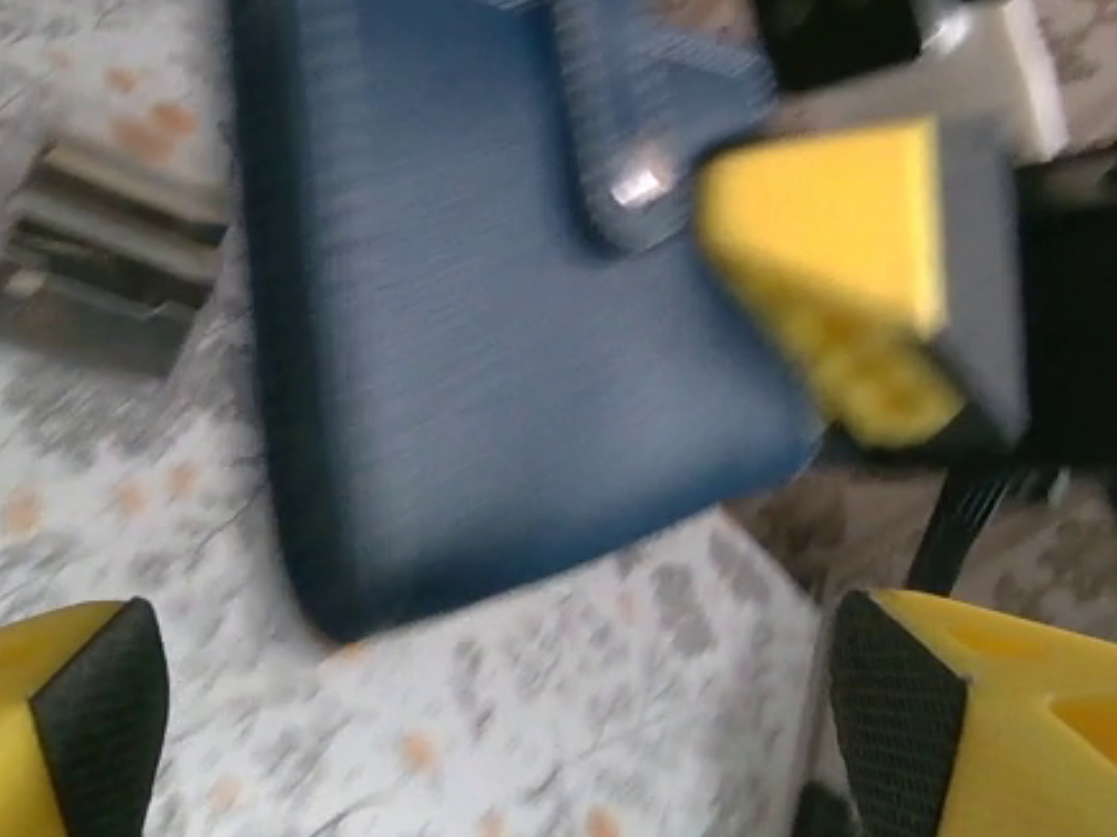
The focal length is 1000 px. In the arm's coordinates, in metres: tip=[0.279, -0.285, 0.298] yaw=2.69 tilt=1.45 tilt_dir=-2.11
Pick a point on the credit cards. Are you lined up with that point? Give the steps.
Credit cards: pixel (111, 242)
Going straight down, the gripper lands: below the image
Error right in the image ≈ -0.042 m
Error up in the image ≈ 0.309 m
Image right, in the arm's axes = (cos(yaw), sin(yaw)) = (cos(2.69), sin(2.69)) = (-0.900, 0.436)
Image up, in the arm's axes = (-sin(yaw), cos(yaw)) = (-0.436, -0.900)
Move = error right × image right + error up × image up = -0.042 × (-0.900, 0.436) + 0.309 × (-0.436, -0.900) = (-0.097, -0.296) m
Target = tip + move = (0.279, -0.285) + (-0.097, -0.296) = (0.182, -0.581) m
Length of the move = √((-0.097)² + (-0.296)²) = 0.311 m
Lined up (within 0.02 m)? 0.311 ≥ 0.02, so no
